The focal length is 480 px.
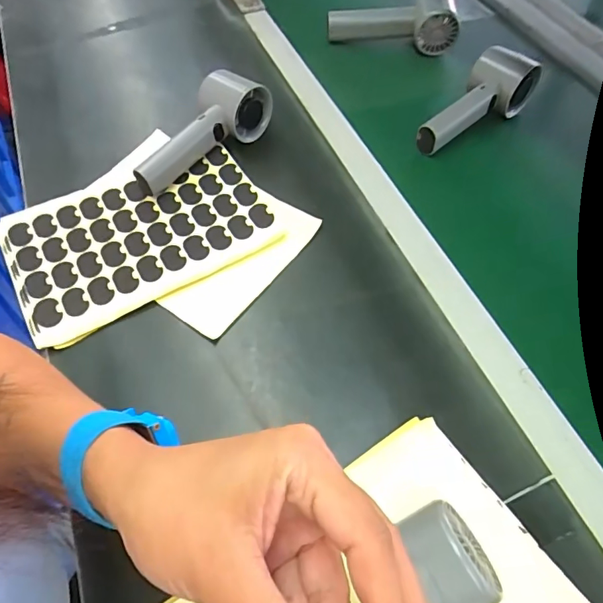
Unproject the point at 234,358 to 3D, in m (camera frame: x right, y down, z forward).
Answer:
(-0.054, 0.045, 0.382)

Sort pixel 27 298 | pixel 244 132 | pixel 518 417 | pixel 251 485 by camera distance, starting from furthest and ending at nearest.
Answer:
pixel 244 132
pixel 27 298
pixel 518 417
pixel 251 485

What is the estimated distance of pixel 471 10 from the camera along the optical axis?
0.674 metres

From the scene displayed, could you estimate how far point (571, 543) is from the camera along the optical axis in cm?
29.7

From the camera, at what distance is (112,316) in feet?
1.305

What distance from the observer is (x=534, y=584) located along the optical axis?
0.278 metres

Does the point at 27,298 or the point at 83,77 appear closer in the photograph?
the point at 27,298

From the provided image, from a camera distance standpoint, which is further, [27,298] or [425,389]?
[27,298]

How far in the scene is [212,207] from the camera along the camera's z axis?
0.454 meters

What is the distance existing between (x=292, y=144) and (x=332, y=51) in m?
0.204

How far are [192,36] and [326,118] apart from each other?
249 mm

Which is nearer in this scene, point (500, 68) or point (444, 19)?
point (500, 68)

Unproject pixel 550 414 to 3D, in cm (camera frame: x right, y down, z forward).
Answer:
(17.7, 8.0, 33.9)

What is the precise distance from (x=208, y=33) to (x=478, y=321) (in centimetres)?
52.1

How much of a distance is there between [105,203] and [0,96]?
95.8cm

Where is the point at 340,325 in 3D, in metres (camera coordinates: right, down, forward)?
(0.032, 0.020, 0.393)

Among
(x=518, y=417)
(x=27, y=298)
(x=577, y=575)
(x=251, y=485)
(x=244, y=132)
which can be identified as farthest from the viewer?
(x=244, y=132)

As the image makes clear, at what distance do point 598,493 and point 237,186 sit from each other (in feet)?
1.238

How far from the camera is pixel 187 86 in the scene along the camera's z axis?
22.22 inches

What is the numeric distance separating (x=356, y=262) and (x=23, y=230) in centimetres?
31.0

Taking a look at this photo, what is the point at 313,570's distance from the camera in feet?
0.599

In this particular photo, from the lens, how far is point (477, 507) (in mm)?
303

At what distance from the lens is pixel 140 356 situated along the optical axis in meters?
0.389
